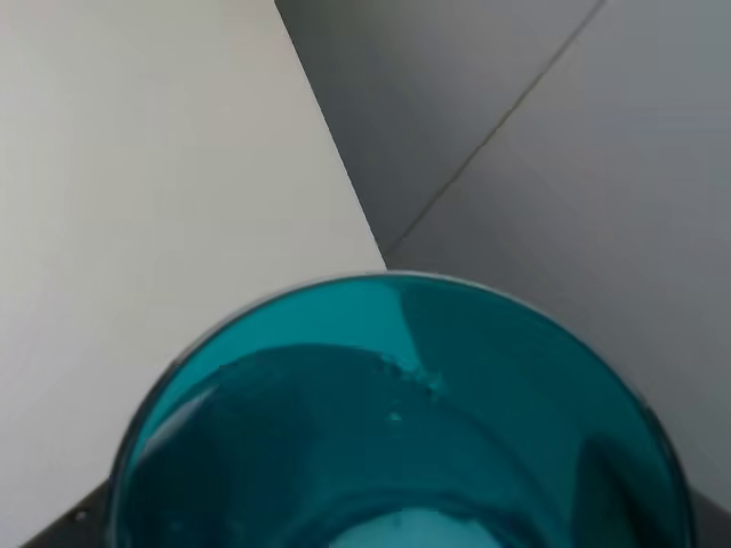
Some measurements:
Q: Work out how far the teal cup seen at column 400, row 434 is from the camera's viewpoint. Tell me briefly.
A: Close to 13.0 centimetres.
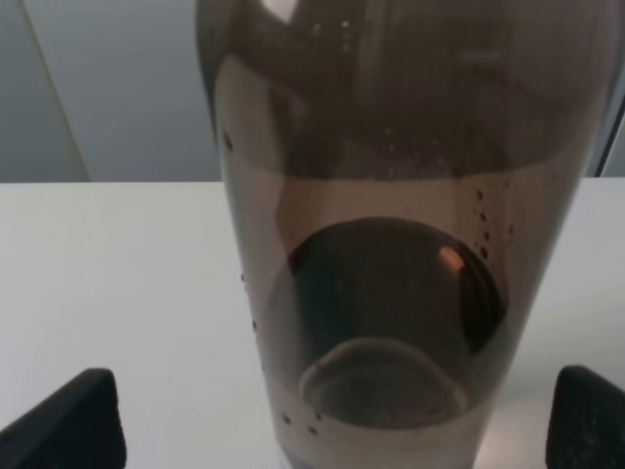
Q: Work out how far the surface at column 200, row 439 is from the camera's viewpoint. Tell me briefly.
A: Close to 23.8 centimetres.
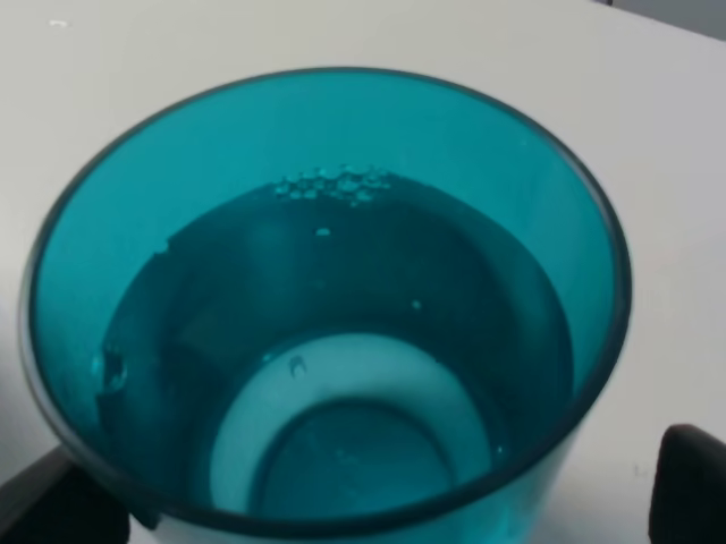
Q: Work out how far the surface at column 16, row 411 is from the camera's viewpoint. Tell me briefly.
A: Close to 18.3 centimetres.
